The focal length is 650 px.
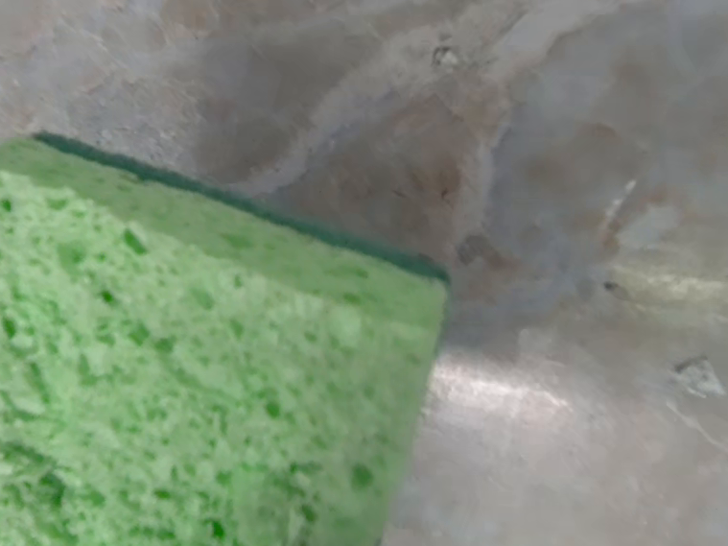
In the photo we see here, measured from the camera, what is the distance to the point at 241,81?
0.424 ft

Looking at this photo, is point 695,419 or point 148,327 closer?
point 148,327

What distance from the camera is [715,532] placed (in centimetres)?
14.0

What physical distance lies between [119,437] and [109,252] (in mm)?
26

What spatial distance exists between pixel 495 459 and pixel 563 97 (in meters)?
0.072

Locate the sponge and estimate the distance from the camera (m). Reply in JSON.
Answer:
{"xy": [156, 405], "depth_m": 0.088}

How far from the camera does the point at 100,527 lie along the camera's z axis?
3.91 inches

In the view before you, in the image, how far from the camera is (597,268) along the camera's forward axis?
12.8cm

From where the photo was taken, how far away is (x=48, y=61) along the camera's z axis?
136 millimetres

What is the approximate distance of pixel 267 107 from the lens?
0.130 m

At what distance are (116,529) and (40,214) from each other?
0.153 feet

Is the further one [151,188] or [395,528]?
[395,528]

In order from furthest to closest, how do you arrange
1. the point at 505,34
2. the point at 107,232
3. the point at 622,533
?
the point at 622,533
the point at 505,34
the point at 107,232

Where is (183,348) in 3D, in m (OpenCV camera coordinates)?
(-0.024, 0.009, 0.083)

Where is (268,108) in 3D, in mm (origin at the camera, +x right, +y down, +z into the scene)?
(-21, -32, 130)

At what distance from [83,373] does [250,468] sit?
2.7cm

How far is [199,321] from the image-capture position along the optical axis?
0.081 m

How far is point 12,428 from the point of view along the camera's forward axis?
0.099 metres
